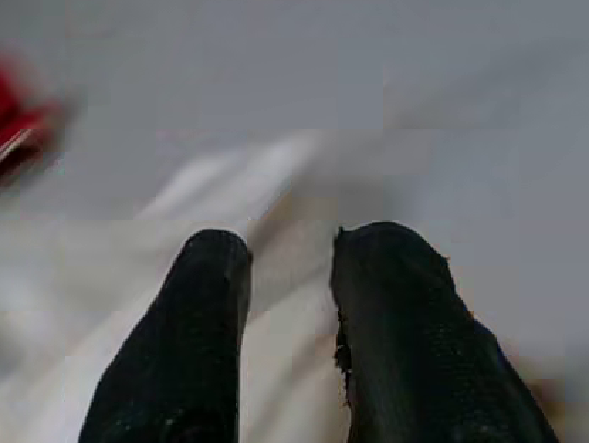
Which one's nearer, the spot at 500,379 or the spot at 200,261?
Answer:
The nearer one is the spot at 500,379.
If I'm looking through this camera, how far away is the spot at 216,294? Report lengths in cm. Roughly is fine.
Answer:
About 8 centimetres.
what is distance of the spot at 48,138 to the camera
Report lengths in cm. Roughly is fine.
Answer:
I'd estimate 39 centimetres.
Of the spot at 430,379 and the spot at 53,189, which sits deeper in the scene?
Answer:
The spot at 53,189 sits farther back.
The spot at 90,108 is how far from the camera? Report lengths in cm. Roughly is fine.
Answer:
Approximately 40 centimetres.
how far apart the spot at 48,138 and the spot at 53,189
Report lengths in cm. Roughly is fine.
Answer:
It comes to 7 centimetres.
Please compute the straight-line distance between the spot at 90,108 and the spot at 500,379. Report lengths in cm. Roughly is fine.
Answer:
Roughly 39 centimetres in a straight line.
